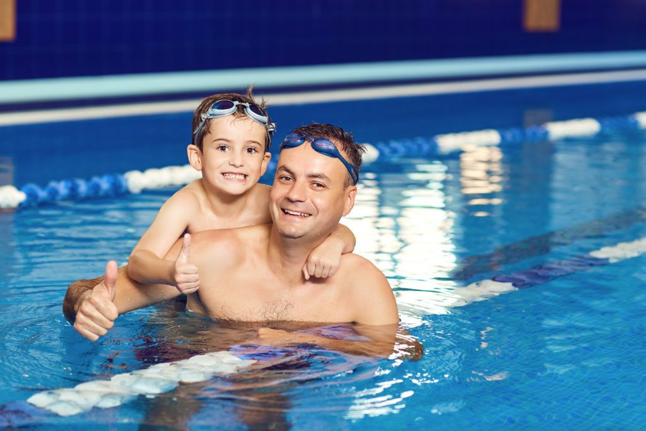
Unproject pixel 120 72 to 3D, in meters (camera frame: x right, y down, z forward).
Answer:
(-2.28, -1.62, 10.64)

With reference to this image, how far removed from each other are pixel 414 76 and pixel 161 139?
5.98 meters

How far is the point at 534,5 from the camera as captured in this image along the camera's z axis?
47.5 feet

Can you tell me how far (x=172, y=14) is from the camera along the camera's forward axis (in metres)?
11.0

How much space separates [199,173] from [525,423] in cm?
409

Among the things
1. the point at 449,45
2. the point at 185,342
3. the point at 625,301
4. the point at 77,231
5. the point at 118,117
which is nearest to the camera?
the point at 185,342

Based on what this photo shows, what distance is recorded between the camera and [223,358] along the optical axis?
2.70 metres

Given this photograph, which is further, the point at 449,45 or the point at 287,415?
the point at 449,45

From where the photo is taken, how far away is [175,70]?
1118 centimetres

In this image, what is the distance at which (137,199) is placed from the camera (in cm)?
552

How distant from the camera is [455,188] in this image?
591 cm

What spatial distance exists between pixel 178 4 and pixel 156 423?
30.2 ft

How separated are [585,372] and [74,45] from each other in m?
8.35

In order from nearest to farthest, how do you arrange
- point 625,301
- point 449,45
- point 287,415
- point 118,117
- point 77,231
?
point 287,415 < point 625,301 < point 77,231 < point 118,117 < point 449,45

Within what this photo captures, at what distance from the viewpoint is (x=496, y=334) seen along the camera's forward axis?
3250 mm

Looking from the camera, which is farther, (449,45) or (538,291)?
(449,45)

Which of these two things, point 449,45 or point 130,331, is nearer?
point 130,331

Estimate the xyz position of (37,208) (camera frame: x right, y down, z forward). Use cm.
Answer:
(-159, -4, 524)

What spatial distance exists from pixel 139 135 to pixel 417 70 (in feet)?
21.0

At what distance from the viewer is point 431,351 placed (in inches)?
118

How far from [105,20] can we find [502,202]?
6.25m

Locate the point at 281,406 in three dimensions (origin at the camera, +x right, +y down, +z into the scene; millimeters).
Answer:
(-110, 499, 2463)

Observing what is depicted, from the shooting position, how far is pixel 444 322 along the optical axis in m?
3.30
